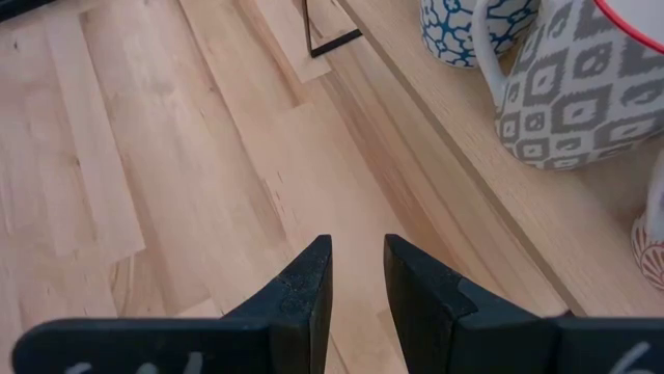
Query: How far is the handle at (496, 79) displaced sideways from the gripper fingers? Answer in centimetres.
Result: From here, 8.3 cm to the right.
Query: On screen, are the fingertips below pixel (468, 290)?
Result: No.
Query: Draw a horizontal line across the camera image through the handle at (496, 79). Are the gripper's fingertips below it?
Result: Yes.
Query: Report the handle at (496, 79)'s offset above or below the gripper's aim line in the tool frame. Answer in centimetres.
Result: Go 4.8 cm up.
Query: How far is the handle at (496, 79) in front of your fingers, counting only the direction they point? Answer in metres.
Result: 0.101 m or so.
